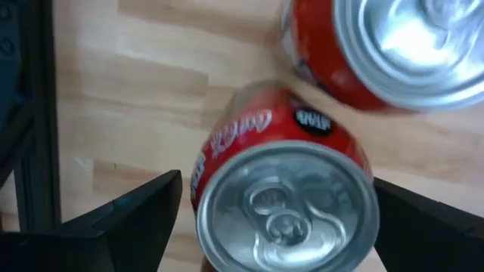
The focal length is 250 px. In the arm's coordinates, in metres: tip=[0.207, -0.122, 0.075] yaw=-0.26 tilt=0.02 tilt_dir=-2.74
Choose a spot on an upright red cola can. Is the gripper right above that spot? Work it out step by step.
Upright red cola can: pixel (283, 190)
Where the gripper would land: (266, 181)
Offset right in the picture: about 0.002 m
Offset up in the picture: about 0.016 m, ignoring height (the point only appears below the landing spot because of the viewpoint)
Picture right, in the arm's axes = (cos(yaw), sin(yaw)) = (cos(-0.26), sin(-0.26)) = (0.966, -0.257)
Picture up, in the arm's axes = (-sin(yaw), cos(yaw)) = (0.257, 0.966)
Move = offset right * picture right + offset up * picture up = 0.002 * (0.966, -0.257) + 0.016 * (0.257, 0.966) = (0.006, 0.015) m
Target = tip + move = (0.207, -0.122) + (0.006, 0.015) = (0.213, -0.107) m
Distance to move = sqrt(0.006^2 + 0.015^2) = 0.016 m
Lined up (within 0.02 m)? 0.016 < 0.02, so yes
